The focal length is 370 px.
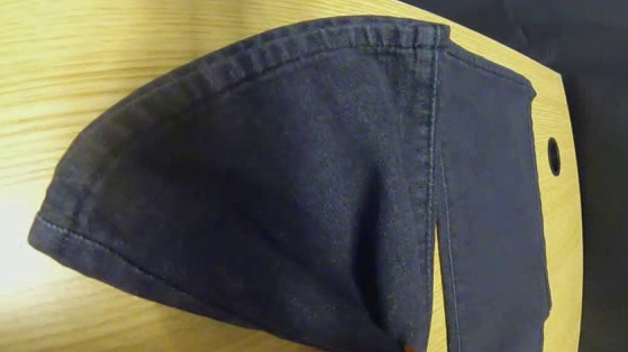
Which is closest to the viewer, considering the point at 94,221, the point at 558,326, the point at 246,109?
the point at 94,221

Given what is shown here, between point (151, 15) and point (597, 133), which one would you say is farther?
point (597, 133)

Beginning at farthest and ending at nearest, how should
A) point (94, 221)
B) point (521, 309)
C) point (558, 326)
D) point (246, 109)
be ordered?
point (558, 326), point (521, 309), point (246, 109), point (94, 221)

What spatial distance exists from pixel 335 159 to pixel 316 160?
0.035 ft

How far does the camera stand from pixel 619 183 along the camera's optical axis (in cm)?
46.5

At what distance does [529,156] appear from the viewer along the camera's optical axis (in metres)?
0.353

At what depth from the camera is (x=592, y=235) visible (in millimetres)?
512

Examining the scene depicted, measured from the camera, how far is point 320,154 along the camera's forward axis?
170 millimetres

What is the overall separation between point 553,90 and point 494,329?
459 mm

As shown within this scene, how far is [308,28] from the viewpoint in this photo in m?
0.173

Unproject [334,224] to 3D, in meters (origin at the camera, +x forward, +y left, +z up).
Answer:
(0.171, -0.009, -0.027)

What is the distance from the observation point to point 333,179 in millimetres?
173

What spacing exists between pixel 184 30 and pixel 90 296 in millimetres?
134

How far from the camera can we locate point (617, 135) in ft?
1.518

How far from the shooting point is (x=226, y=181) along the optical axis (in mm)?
147

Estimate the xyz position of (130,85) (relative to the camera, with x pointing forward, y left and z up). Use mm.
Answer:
(133, 78, 43)

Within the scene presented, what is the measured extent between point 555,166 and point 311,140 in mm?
446

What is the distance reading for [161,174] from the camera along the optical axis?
13.2 cm

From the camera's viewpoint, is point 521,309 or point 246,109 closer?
point 246,109

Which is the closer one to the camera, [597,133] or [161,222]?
[161,222]

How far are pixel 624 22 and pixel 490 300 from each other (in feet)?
1.988

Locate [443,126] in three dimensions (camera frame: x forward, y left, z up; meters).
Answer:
(0.253, -0.095, 0.044)

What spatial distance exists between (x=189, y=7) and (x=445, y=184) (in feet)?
0.712
